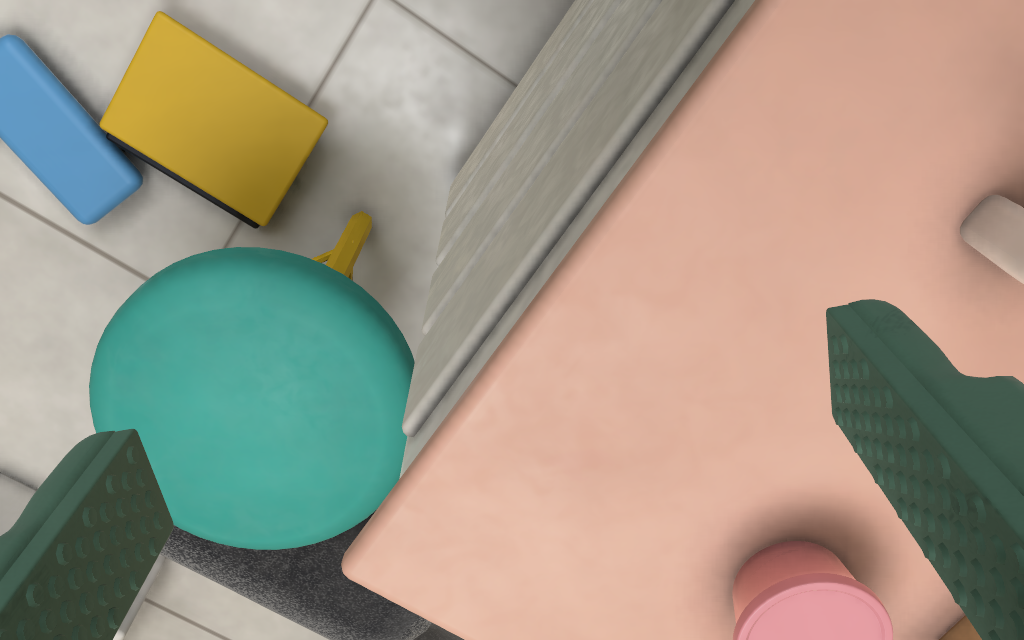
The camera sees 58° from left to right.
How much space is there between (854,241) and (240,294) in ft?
2.363

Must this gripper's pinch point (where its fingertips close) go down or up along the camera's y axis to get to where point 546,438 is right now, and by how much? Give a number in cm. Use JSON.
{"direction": "down", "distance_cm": 5.5}

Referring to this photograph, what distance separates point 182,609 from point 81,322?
60.9 centimetres

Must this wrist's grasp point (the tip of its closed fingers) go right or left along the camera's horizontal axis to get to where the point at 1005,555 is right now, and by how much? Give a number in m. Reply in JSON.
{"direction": "right", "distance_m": 0.054}

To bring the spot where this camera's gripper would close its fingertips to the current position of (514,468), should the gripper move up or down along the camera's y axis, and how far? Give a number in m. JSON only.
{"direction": "down", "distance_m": 0.075}

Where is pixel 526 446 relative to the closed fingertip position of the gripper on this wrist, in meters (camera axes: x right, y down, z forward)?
(0.013, 0.060, 0.414)

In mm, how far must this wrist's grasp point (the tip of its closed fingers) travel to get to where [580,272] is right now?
376

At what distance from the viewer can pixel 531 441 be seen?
1.853 feet

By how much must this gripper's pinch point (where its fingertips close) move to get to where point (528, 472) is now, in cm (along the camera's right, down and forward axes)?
(1.5, 7.7, 42.1)

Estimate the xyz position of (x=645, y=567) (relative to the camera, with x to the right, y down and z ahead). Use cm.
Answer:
(8.6, 16.0, 60.2)

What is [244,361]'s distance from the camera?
106.6 centimetres

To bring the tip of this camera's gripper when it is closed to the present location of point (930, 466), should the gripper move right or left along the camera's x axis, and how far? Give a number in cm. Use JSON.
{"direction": "right", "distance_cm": 5.4}

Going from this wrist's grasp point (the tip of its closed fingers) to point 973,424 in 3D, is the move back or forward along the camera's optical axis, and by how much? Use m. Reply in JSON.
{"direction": "back", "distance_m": 0.045}

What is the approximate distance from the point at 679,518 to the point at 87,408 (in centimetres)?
134.2

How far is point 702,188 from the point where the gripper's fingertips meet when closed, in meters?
0.379

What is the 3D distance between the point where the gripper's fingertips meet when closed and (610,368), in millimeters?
399

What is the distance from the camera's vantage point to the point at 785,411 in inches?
21.98

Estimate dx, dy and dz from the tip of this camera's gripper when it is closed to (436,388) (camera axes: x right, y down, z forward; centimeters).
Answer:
(-5.2, 3.5, 55.0)

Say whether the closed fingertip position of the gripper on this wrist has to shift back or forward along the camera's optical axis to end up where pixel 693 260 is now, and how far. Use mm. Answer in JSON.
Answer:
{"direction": "forward", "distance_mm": 369}

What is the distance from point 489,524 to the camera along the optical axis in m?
0.588
